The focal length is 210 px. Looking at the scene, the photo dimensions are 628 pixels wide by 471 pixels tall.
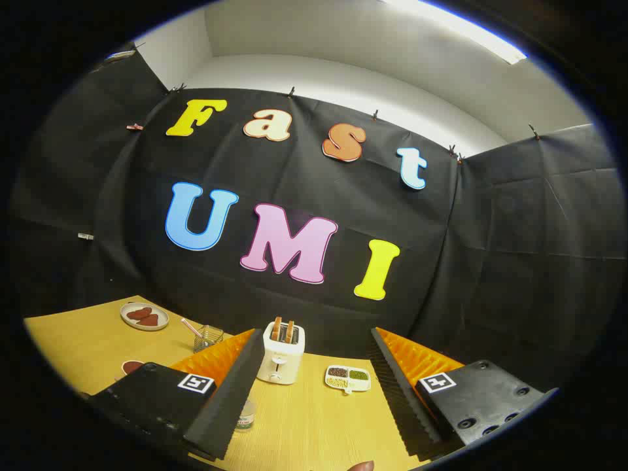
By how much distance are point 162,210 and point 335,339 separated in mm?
1017

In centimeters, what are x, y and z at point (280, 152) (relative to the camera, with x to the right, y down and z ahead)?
(-15.3, -42.8, 89.4)

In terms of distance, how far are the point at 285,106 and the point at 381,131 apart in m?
0.528

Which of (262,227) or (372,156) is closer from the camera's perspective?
(262,227)

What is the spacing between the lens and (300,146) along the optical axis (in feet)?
2.977

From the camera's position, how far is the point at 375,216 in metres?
0.904

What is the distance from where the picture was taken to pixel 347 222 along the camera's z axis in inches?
34.73

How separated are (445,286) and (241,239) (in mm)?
964

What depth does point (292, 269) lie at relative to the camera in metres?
0.827

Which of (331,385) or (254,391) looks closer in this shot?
(254,391)

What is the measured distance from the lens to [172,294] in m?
0.771

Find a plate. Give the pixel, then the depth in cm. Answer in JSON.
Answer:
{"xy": [143, 316], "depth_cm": 56.1}

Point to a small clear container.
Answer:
[246, 415]

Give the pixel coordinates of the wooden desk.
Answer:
(84, 340)

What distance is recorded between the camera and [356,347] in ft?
2.684

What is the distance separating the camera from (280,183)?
0.873 metres

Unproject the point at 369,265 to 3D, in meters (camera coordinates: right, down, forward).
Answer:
(0.235, 0.146, 0.871)

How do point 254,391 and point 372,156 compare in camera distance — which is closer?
point 254,391

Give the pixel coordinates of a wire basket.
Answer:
(209, 337)

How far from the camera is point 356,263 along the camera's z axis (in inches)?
34.00

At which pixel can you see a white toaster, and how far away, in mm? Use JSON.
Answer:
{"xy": [282, 354], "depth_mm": 455}

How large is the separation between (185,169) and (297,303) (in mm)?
859
